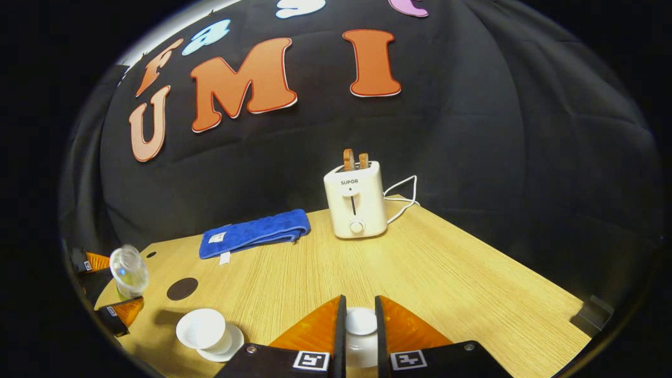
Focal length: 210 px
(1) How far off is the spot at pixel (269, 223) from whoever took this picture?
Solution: roughly 23 inches
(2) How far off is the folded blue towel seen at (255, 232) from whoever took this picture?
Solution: roughly 21 inches
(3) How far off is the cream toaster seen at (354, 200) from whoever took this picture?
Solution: roughly 17 inches
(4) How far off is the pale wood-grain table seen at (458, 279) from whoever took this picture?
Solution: roughly 9 inches
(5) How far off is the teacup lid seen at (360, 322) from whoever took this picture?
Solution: roughly 4 inches
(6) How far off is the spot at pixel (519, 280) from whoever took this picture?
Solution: roughly 7 inches
